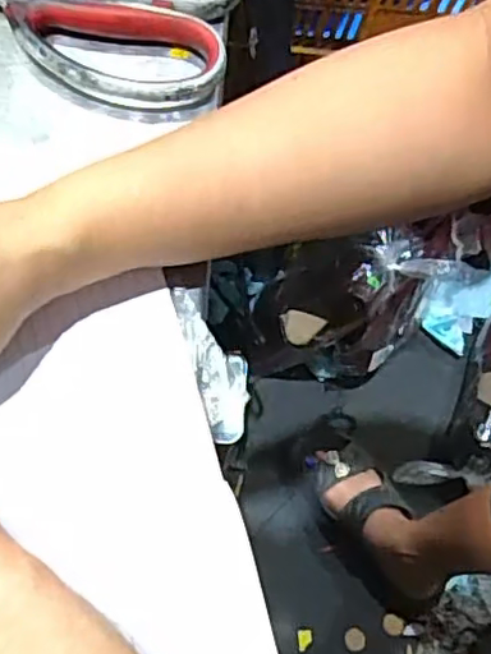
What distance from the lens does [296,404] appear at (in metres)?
1.080

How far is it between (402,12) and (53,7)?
399 mm

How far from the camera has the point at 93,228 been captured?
0.236m

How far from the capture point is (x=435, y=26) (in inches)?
10.69

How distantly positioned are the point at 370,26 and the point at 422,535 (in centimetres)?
55.6

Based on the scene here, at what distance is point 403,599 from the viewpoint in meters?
0.965

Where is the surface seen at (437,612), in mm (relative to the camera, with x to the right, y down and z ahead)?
(244, 359, 963)

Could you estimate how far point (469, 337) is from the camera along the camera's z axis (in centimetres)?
114.3

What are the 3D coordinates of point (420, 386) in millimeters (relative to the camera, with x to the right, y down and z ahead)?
(262, 85, 1116)

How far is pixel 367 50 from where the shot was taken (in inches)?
10.54

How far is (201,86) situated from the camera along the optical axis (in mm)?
315

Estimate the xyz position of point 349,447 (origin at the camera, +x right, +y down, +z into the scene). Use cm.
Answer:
(13.8, 15.7, 99.1)

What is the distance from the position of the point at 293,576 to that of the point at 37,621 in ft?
2.660

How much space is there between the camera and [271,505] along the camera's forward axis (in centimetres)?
102.2

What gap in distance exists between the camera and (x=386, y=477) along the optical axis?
0.995m
